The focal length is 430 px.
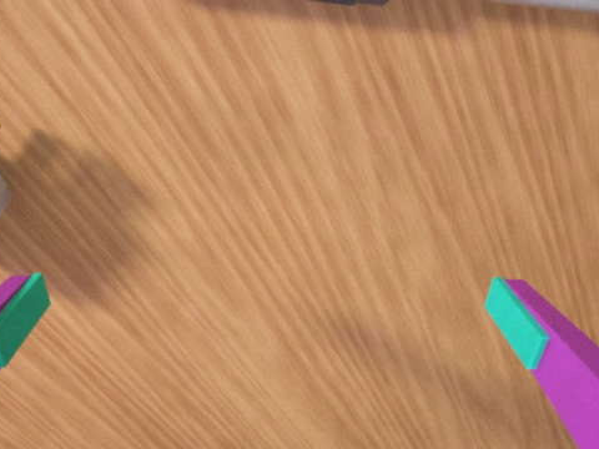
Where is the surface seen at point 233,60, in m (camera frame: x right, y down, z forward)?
(-0.018, -0.045, 0.118)

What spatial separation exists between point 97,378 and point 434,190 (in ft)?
0.507

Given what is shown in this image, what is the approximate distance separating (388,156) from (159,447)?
17.3 centimetres

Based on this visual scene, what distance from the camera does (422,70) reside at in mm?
122

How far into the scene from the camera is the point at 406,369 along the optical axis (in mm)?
182

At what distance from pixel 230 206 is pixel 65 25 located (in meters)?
0.068

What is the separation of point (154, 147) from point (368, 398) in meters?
0.138

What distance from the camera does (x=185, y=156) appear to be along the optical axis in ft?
0.432

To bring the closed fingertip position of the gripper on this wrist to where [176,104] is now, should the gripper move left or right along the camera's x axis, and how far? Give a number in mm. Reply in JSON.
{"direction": "left", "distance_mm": 28}

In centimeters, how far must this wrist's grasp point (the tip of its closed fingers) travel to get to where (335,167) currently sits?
4.8

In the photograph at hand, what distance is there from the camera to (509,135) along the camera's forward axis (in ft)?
0.435

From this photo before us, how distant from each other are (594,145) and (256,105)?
103mm

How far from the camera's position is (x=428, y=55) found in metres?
0.120

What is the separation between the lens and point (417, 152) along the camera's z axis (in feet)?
0.440

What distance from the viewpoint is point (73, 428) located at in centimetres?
19.5

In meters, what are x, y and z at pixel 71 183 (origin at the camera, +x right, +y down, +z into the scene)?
(-0.073, -0.013, 0.135)

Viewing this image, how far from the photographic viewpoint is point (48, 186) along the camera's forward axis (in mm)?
135

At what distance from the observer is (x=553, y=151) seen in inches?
5.34

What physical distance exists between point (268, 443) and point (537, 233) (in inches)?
5.86

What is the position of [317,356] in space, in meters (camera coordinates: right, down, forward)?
(0.007, 0.054, 0.177)
